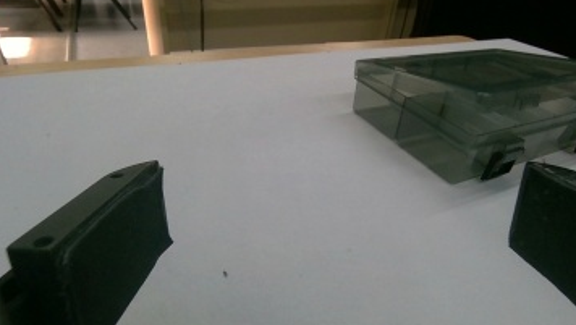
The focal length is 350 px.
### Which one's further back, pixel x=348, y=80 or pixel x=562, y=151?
pixel x=348, y=80

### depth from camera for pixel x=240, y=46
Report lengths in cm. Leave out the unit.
167.9

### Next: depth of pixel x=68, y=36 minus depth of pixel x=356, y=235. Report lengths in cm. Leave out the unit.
252.3

